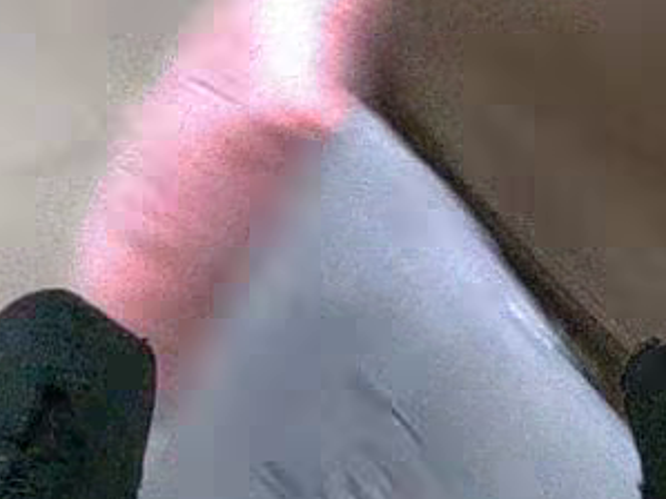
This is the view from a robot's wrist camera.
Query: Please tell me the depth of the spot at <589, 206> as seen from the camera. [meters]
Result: 0.392 meters
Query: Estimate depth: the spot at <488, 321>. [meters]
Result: 0.352 meters
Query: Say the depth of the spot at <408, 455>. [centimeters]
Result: 32.9 centimeters
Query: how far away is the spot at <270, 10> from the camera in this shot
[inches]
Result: 22.4 inches
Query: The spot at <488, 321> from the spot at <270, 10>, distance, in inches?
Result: 11.7 inches
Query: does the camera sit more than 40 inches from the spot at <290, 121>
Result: No
